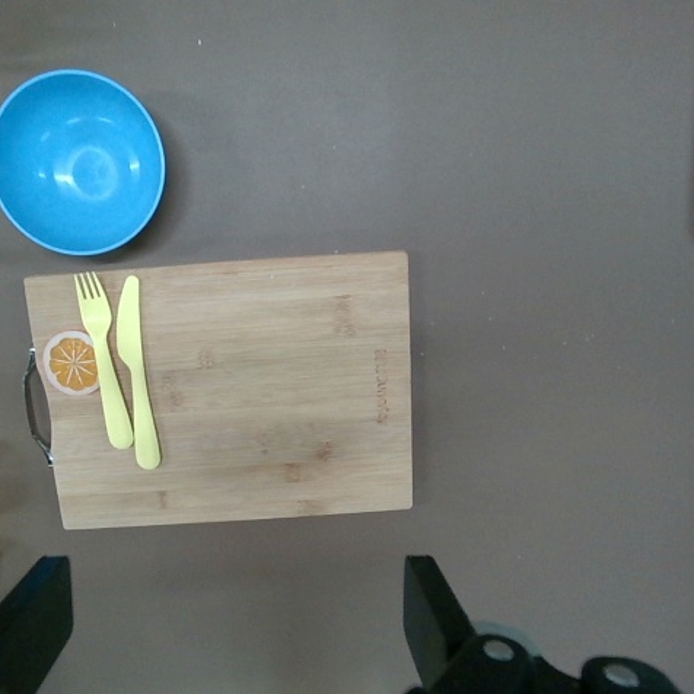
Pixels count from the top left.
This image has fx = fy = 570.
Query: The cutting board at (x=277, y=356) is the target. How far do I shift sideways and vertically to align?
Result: Correction is 0.013 m to the right and 0.031 m up.
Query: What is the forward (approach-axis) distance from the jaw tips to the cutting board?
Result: Approx. 0.334 m.
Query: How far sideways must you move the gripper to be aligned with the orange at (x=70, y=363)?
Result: Looks like 0.167 m to the left.
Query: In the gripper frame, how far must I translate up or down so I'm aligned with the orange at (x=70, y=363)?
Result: Jog 0.025 m up.
